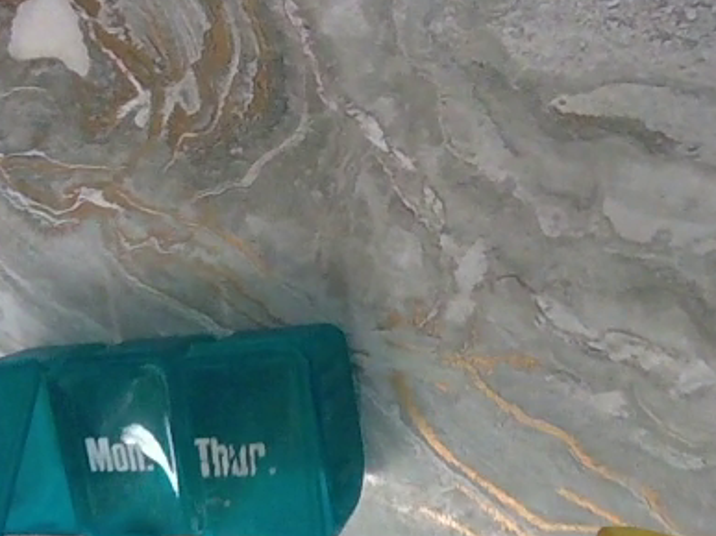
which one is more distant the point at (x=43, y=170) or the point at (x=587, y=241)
point at (x=43, y=170)

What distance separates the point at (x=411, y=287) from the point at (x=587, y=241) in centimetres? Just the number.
3.5

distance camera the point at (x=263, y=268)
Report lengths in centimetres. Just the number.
15.2

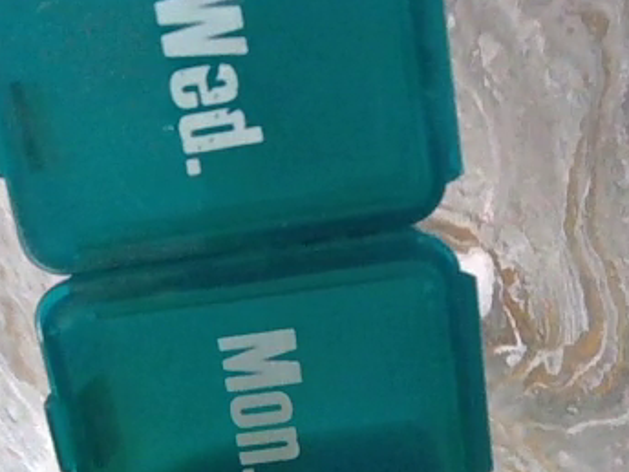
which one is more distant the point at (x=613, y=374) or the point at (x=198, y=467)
point at (x=613, y=374)

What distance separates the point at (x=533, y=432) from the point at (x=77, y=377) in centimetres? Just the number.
18.8

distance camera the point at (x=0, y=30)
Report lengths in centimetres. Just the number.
6.0

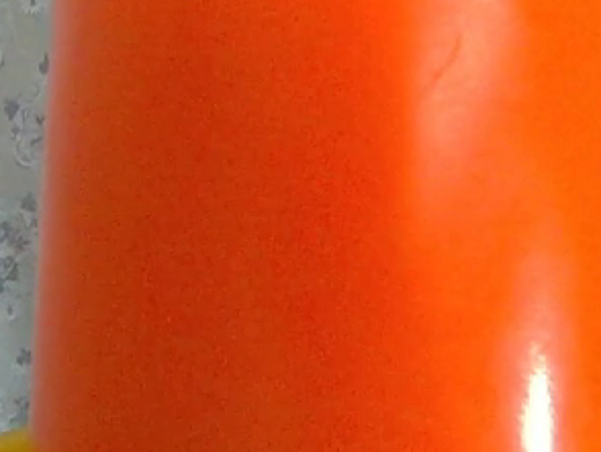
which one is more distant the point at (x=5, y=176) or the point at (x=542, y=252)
point at (x=5, y=176)

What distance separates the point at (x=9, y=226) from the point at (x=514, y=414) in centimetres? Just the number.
49.3

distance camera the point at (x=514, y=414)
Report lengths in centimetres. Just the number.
5.7

